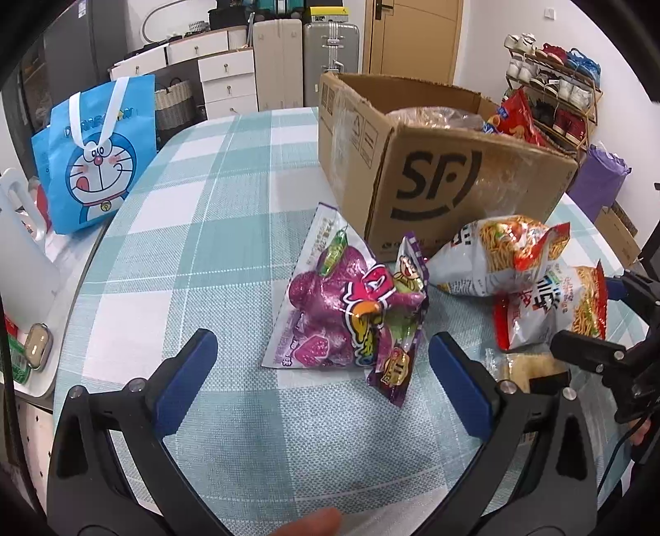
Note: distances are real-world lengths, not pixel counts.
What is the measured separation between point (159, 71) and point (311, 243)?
2.233 meters

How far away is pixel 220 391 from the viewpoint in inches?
4.62

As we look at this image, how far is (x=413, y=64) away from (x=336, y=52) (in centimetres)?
100.5

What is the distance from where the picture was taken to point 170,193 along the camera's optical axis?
0.799ft

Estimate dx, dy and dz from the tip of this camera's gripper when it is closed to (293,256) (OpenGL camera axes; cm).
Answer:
(-2.1, 3.6, -5.3)

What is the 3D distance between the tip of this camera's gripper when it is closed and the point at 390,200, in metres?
0.076

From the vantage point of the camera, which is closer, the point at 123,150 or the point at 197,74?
the point at 123,150

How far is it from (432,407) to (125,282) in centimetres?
23.6

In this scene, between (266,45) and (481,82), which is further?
(481,82)

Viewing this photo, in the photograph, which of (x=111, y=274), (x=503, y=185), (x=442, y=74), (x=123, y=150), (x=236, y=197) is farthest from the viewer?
(x=442, y=74)

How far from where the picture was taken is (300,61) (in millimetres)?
1227

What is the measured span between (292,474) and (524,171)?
0.226m

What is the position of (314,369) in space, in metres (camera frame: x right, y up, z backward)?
(-0.004, -0.061, -0.129)

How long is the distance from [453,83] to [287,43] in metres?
1.742

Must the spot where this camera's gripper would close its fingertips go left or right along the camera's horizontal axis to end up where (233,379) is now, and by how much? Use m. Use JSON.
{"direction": "left", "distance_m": 0.049}

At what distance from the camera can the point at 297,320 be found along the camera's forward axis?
12.4cm

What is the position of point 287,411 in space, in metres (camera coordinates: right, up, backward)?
(-0.018, -0.080, -0.113)

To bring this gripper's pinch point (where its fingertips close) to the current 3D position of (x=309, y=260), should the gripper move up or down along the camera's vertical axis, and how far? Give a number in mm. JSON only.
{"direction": "up", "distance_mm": 33}

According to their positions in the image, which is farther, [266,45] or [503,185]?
[266,45]

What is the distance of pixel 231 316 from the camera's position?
15.0 cm

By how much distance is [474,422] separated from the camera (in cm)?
6.1

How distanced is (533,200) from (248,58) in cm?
165.1

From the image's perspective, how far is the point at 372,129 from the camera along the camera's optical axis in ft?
0.395

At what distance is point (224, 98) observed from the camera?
1.315 metres

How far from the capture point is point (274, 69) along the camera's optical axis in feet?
4.061

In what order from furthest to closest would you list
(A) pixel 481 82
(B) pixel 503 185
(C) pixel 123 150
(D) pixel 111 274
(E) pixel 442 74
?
(E) pixel 442 74 → (A) pixel 481 82 → (C) pixel 123 150 → (D) pixel 111 274 → (B) pixel 503 185

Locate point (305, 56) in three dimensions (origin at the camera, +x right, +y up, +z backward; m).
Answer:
(-0.108, 1.238, -1.203)
